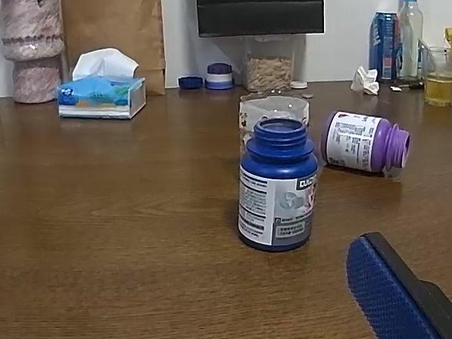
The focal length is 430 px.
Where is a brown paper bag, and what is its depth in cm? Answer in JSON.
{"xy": [110, 9], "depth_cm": 87.3}
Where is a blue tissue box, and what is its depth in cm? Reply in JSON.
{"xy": [90, 97], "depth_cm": 71.9}
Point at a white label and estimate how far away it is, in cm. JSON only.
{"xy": [273, 214], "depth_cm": 31.7}
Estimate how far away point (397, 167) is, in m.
0.424
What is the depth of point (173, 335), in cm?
24.4
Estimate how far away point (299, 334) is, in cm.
23.4
